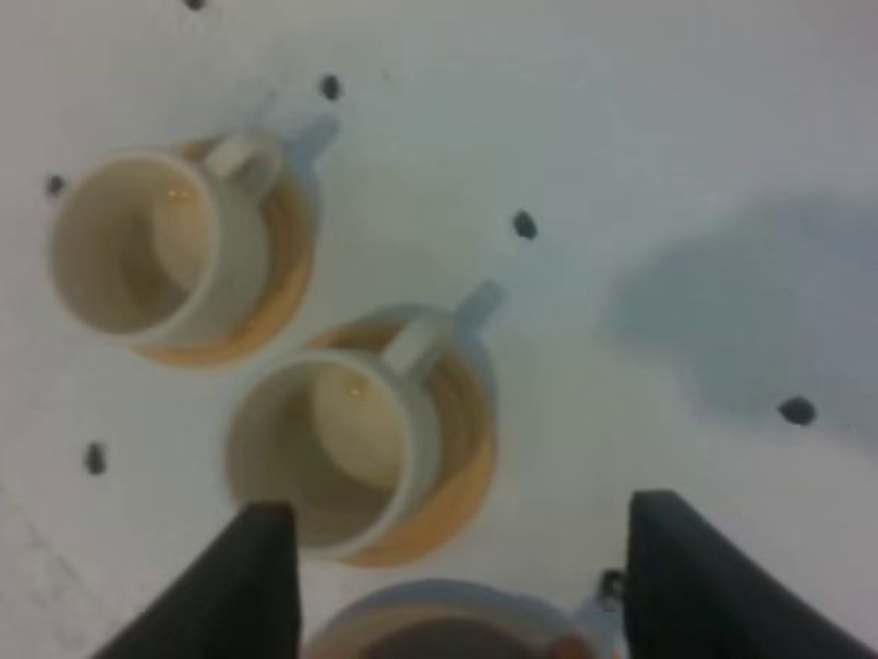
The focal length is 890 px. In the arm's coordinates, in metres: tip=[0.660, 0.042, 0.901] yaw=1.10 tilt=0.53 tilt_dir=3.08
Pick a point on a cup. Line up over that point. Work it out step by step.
Cup: pixel (160, 240)
Going straight down, the gripper lands at: (532, 456)
Offset right in the image ≈ -0.116 m
Offset up in the image ≈ 0.067 m
Image right, in the arm's axes = (cos(yaw), sin(yaw)) = (cos(1.10), sin(1.10)) = (0.454, 0.891)
Image up, in the arm's axes = (-sin(yaw), cos(yaw)) = (-0.891, 0.454)
Move = offset right * image right + offset up * image up = -0.116 * (0.454, 0.891) + 0.067 * (-0.891, 0.454) = (-0.112, -0.073) m
Goal = tip + move = (0.660, 0.042) + (-0.112, -0.073) = (0.548, -0.031) m
Length of the move = sqrt((-0.112)^2 + (-0.073)^2) = 0.134 m
Lined up before moving (within 0.02 m)? 0.134 >= 0.02, so no
